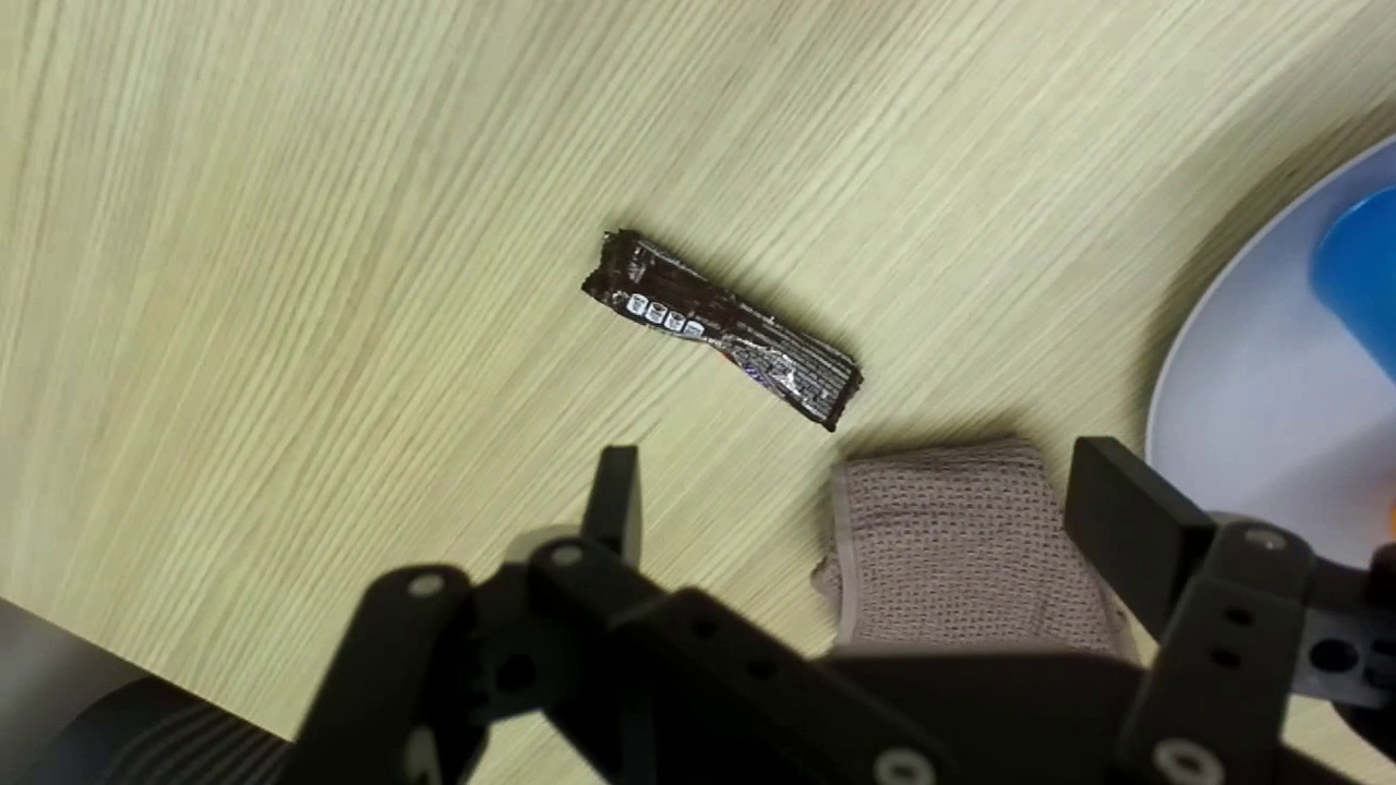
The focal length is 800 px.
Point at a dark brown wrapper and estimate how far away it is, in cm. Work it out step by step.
Position in the image: (641, 281)
Edges: (601, 258), (846, 400)
Size in the image = sqrt((846 - 601)^2 + (400 - 258)^2) = 283 px
True size: about 12.2 cm
Depth = focal length * true size / size in the image = 800 * 12.2 / 283 = 34.5 cm
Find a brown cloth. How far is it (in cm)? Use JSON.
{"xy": [952, 568], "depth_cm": 36.9}
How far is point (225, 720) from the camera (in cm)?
83.7
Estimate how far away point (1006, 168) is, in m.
0.311
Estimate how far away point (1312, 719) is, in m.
0.437
